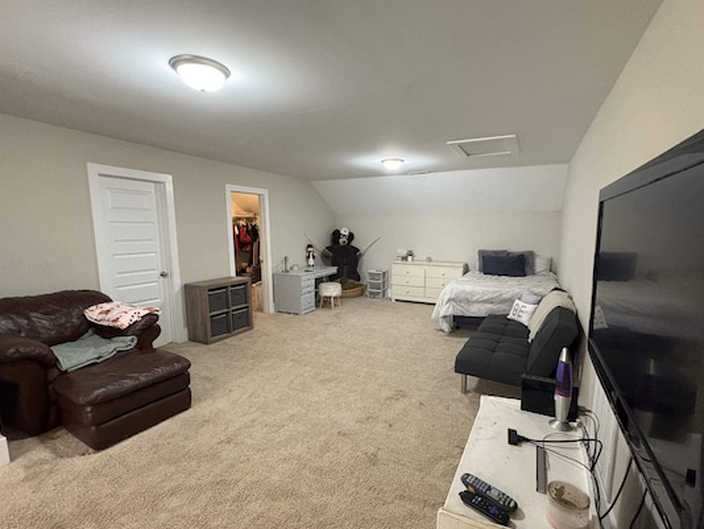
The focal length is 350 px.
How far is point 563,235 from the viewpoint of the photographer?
4.85m

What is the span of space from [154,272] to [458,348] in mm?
3595

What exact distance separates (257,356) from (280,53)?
297cm

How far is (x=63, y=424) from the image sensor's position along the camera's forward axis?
2.45 metres

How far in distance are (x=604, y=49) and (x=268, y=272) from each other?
4926 mm

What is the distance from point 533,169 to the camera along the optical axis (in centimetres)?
499

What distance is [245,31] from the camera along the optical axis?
1.64 m

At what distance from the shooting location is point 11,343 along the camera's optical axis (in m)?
2.25

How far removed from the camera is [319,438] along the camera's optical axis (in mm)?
2336

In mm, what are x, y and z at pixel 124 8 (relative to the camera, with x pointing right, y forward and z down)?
(-919, 1484, -1034)

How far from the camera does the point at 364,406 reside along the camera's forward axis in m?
2.73

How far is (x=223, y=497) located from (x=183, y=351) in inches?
99.3

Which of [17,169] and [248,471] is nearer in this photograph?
[248,471]

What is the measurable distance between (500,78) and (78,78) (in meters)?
2.50

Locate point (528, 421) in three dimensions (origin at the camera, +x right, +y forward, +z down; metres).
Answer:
(0.79, 1.54, 0.71)

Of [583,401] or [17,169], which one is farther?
[17,169]

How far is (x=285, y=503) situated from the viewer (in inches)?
70.1

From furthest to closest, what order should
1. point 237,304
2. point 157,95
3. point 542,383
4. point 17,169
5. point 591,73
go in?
point 237,304, point 17,169, point 157,95, point 591,73, point 542,383

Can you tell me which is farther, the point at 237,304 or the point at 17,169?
the point at 237,304

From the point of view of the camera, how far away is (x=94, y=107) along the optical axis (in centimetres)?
268

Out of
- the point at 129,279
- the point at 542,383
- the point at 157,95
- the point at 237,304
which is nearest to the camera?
the point at 542,383

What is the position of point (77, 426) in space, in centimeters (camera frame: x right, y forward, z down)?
(-179, 231, 106)

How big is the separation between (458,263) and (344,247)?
7.28ft
